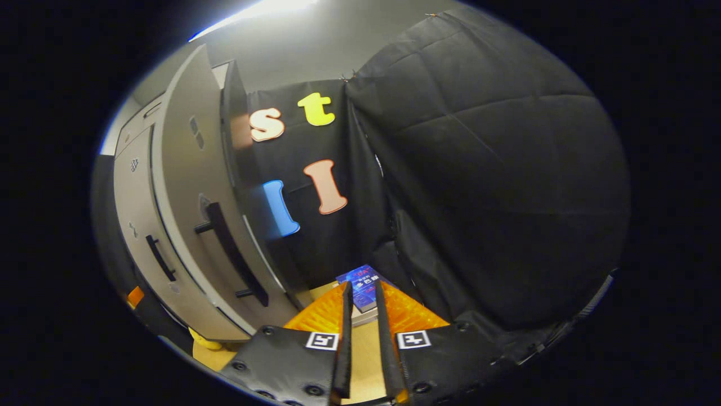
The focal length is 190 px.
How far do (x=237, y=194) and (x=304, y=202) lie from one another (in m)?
0.602

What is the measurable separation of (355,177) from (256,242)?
0.757 metres

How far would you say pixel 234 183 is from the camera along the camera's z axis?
0.294 m

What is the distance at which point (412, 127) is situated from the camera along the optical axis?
643 mm

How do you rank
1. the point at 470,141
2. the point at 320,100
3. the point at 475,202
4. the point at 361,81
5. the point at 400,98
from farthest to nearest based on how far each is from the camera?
the point at 320,100
the point at 361,81
the point at 400,98
the point at 475,202
the point at 470,141

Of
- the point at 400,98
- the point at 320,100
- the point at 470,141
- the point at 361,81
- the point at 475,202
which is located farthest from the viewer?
the point at 320,100

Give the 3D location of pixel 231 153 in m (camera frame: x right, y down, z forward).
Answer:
(-0.270, -0.125, 0.284)

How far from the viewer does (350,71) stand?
3.085 feet

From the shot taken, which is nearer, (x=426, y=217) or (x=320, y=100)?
(x=426, y=217)

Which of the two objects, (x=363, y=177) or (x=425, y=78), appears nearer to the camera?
(x=425, y=78)

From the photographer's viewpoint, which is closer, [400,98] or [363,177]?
[400,98]

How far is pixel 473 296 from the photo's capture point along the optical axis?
69.4 centimetres

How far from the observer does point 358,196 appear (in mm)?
1024

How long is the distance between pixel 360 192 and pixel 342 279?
542 millimetres

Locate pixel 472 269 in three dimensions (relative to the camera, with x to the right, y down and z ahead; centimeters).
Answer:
(48.4, 31.2, 64.6)

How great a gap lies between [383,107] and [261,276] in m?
0.872

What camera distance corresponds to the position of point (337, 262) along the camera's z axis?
99.6 cm

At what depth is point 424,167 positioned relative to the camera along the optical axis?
0.686 meters

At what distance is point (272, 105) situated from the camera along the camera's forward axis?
0.788 m

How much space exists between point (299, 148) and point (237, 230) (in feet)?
2.415

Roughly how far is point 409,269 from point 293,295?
762 mm

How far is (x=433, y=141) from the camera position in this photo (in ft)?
1.924

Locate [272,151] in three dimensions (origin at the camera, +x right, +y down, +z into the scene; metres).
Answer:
(-0.466, -0.328, 0.813)
